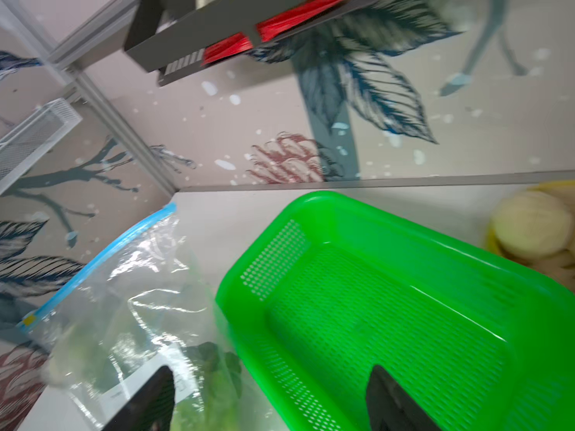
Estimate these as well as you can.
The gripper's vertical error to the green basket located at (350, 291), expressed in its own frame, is 18.4 cm down.
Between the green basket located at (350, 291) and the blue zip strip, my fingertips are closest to the blue zip strip.
